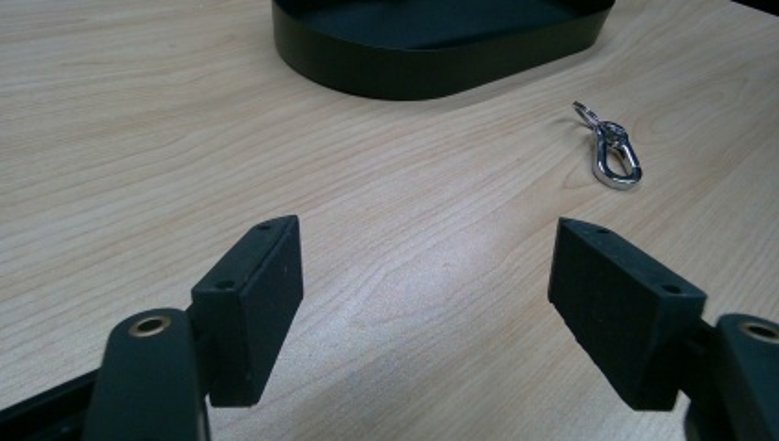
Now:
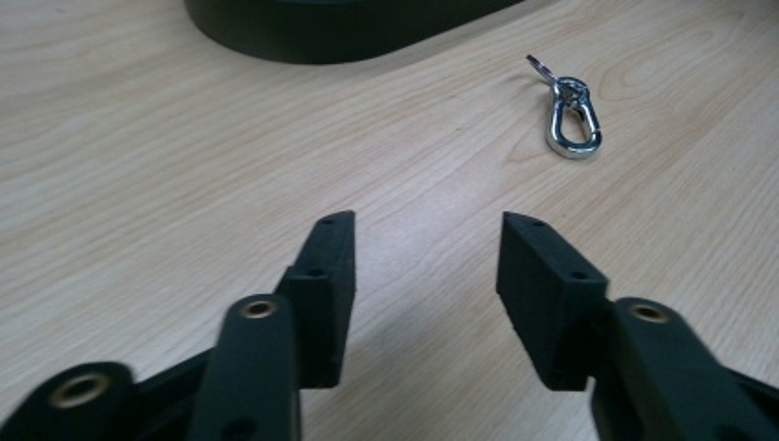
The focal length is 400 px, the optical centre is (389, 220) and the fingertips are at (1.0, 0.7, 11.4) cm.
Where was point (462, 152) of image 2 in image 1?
[524, 178]
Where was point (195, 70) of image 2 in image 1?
[291, 99]
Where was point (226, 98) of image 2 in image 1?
[321, 123]
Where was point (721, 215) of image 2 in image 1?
[749, 241]
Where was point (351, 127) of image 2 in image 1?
[429, 152]
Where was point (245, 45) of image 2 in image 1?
[329, 80]
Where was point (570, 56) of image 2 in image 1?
[604, 106]
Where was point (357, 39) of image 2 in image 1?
[429, 81]
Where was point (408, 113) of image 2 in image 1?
[475, 143]
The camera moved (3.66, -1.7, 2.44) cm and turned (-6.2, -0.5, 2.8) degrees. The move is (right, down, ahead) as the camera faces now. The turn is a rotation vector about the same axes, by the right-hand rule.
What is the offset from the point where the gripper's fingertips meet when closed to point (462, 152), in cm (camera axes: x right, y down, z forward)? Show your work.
Match in image 1: (524, 178)
Lens distortion: small
With the camera's turn undone = (524, 178) rotated by (6.2, 0.5, -2.8) degrees = (527, 127)
Shift in x = 527 - 462 = 65 px
Pixels from centre = 527 - 389 = 138 px
Depth = (focal length · move right - pixels from centre · move ahead) / shift = (400 · 3.66 - 138 · 2.44) / 65 = (1464 - 336.72) / 65 = 1127.28 / 65 = 17.3 cm
Right of the camera = (x - centre x) · depth / focal length = (462 - 389) · 17.3 / 400 = 3.2 cm
Down from the camera = (y - centre y) · depth / focal length = (152 - 220) · 17.3 / 400 = -2.9 cm
Offset = (right, down, depth) - fingertips = (3.2, -2.9, 17.3) - (1.0, 0.7, 11.4) = (2.2, -3.6, 5.9) cm
Is that point where the fingertips would close? no
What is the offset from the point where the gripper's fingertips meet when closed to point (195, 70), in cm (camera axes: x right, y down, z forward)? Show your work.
Match in image 1: (291, 99)
Lens distortion: small
With the camera's turn undone = (291, 99) rotated by (6.2, 0.5, -2.8) degrees = (284, 55)
Shift in x = 284 - 195 = 89 px
Pixels from centre = 284 - 389 = -105 px
Depth = (focal length · move right - pixels from centre · move ahead) / shift = (400 · 3.66 - (-105) · 2.44) / 89 = (1464 - (-256.2)) / 89 = 1720.2 / 89 = 19.3 cm
Right of the camera ≈ -9.5 cm
Down from the camera ≈ -7.3 cm
Offset = (right, down, depth) - fingertips = (-9.5, -7.3, 19.3) - (1.0, 0.7, 11.4) = (-10.5, -8.0, 7.9) cm
Is that point where the fingertips would close? no
